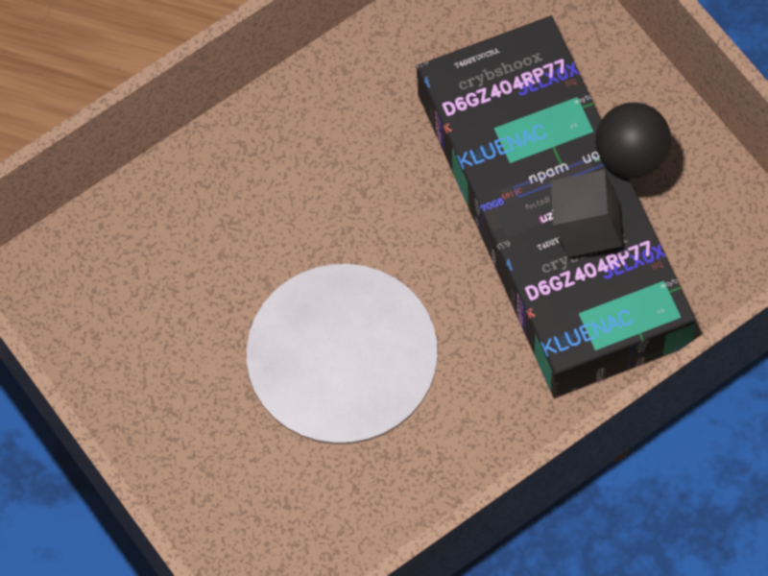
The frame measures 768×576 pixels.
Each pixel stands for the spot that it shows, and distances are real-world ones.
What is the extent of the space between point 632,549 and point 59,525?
0.976ft

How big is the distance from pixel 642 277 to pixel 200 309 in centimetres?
23.7

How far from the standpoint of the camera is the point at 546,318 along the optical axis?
1.512 metres

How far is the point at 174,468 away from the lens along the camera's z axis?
152.8 centimetres

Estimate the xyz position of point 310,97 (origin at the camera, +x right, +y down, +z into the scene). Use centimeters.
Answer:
(-4.0, -10.5, 160.8)

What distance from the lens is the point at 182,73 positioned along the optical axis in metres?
1.551

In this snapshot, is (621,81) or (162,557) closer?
(162,557)

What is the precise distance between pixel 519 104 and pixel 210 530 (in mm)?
280

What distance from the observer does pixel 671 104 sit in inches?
62.95

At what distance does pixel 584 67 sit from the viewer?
63.35 inches

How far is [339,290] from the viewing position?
1.559m

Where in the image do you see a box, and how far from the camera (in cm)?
(504,172), 154.5 cm

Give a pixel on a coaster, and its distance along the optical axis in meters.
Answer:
(342, 354), 1.545 meters

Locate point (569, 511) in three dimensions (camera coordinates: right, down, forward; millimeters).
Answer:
(96, 116, 1515)

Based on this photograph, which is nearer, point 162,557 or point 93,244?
point 162,557

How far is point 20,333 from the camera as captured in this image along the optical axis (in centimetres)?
156.0

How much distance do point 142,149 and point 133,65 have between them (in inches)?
2.19

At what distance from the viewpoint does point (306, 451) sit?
1529 millimetres
